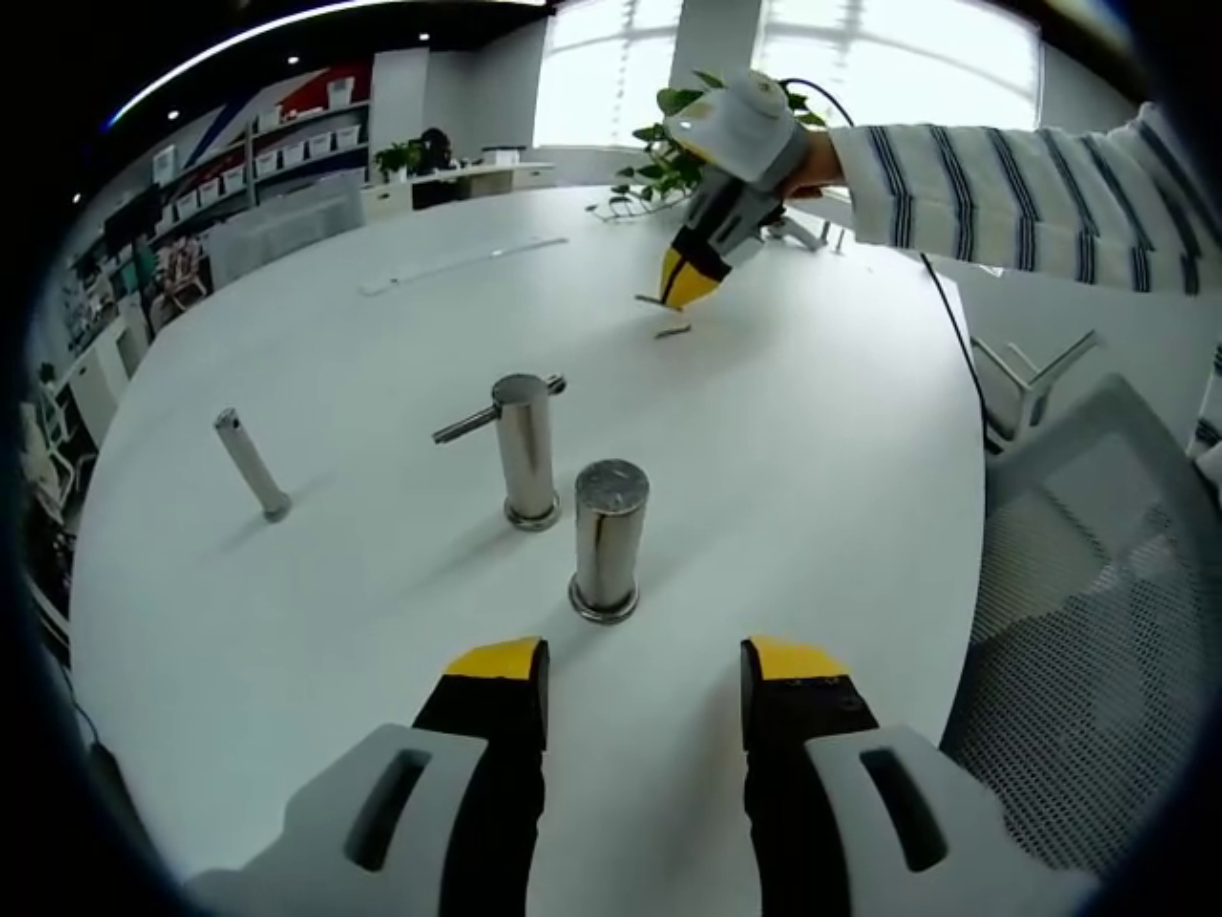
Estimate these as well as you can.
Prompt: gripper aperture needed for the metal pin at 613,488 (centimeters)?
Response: 1.7

